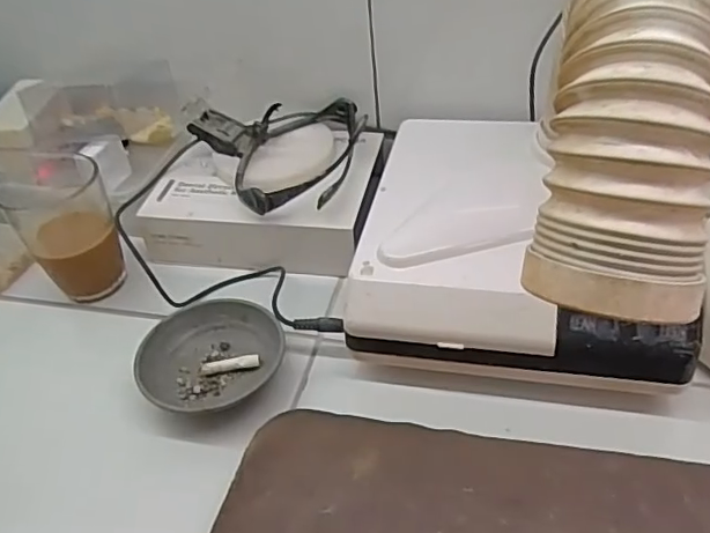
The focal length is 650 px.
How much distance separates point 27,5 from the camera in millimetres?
653

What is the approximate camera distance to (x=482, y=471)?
340 mm

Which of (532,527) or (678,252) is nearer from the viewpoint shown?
(678,252)

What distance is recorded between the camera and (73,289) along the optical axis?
1.514 feet

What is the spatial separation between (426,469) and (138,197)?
296mm

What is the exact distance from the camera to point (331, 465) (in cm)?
35.2

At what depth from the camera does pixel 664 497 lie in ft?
1.045

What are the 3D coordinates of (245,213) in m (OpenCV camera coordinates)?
(-0.079, -0.039, 0.469)

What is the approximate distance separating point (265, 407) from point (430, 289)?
0.416 ft

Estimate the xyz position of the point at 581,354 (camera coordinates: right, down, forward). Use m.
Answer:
(0.121, 0.047, 0.344)

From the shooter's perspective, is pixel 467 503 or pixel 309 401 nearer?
pixel 467 503

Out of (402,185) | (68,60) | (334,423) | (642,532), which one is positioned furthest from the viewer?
(68,60)

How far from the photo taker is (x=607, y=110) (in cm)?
20.8

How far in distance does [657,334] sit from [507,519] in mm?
123

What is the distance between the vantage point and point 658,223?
208mm

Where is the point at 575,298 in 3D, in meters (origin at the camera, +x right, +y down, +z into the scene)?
(0.075, 0.011, 0.217)

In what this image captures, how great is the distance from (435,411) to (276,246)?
17.4 cm

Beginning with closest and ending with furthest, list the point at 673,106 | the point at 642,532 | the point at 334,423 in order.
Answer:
the point at 673,106 < the point at 642,532 < the point at 334,423

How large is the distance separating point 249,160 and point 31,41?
334 mm

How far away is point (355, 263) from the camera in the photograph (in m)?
0.383

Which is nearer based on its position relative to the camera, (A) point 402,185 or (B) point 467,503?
(B) point 467,503

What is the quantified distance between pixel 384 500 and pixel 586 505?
10.2cm

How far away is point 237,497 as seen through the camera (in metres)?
0.339
